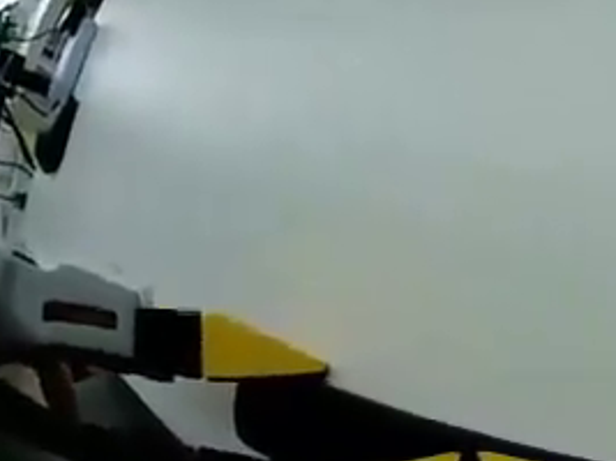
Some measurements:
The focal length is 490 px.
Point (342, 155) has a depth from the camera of 178mm.
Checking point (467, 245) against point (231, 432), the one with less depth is point (467, 245).
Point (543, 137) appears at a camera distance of 122mm.
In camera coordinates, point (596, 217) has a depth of 106mm.
